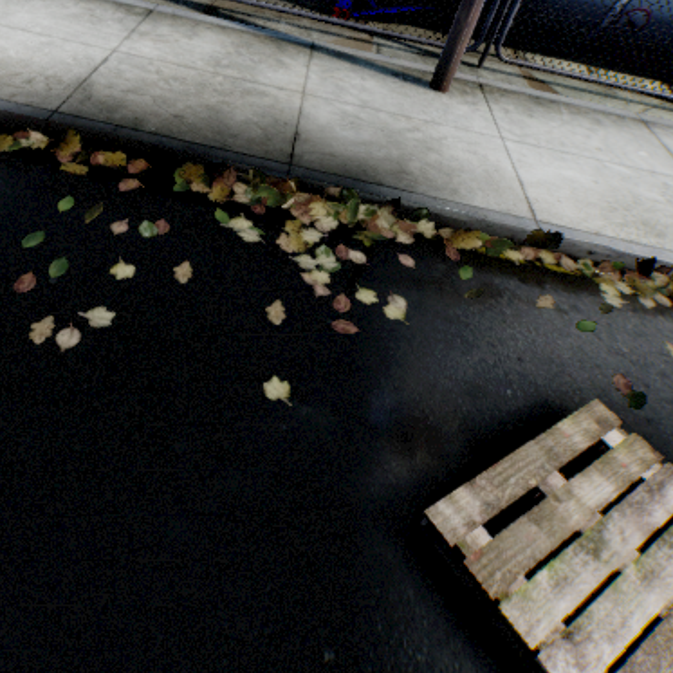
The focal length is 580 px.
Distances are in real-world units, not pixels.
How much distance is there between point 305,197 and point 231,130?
2.82 feet

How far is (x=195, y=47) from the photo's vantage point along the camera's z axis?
17.4 feet

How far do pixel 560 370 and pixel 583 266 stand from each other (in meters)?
1.19

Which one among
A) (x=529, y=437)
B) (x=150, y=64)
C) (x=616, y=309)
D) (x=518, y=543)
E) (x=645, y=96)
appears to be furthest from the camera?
(x=645, y=96)

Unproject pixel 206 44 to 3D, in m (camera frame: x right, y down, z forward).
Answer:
(-1.33, -3.01, 5.44)

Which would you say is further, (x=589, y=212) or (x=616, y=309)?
(x=589, y=212)

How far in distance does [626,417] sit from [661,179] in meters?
3.08

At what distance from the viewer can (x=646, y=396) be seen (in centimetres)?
385

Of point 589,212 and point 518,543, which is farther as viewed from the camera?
point 589,212

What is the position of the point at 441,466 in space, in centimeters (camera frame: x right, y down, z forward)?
(49, 61, 308)

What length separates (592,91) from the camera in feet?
23.1

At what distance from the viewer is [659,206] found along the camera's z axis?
5244 mm

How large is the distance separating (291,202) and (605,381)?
2.32 m

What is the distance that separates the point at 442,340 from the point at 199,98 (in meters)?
2.88

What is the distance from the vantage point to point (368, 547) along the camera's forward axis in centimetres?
269

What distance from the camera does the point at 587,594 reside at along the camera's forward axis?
8.76 feet

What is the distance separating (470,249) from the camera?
14.5ft

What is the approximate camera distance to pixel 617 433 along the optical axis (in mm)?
3355

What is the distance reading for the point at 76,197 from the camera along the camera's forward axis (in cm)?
366

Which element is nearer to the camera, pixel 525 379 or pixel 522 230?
pixel 525 379

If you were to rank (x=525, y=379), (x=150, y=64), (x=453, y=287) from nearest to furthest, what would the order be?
1. (x=525, y=379)
2. (x=453, y=287)
3. (x=150, y=64)

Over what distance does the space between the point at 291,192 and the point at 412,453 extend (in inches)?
83.7

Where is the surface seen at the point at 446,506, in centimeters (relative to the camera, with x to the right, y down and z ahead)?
(45, 70, 274)
